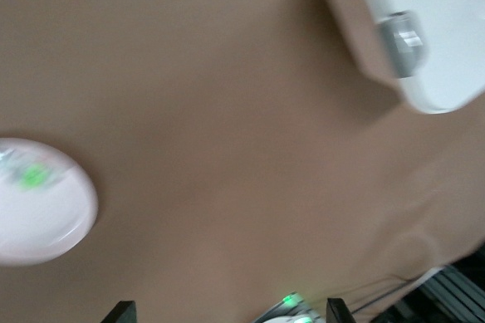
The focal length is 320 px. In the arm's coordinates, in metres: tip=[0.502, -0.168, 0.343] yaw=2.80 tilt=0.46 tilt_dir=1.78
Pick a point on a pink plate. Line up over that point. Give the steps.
Pink plate: pixel (36, 222)
Where the gripper would land: (183, 120)
Error right in the picture ≈ -0.229 m
Error up in the picture ≈ -0.127 m
Picture right, in the arm's axes = (cos(yaw), sin(yaw)) = (cos(2.80), sin(2.80)) = (-0.942, 0.335)
Picture up, in the arm's axes = (-sin(yaw), cos(yaw)) = (-0.335, -0.942)
Move = error right * picture right + error up * picture up = -0.229 * (-0.942, 0.335) + (-0.127) * (-0.335, -0.942) = (0.258, 0.043) m
Goal = tip + move = (0.502, -0.168) + (0.258, 0.043) = (0.760, -0.125) m
Distance to move = sqrt(0.258^2 + 0.043^2) = 0.262 m
Lined up to begin with (within 0.02 m)? 0.262 >= 0.02, so no
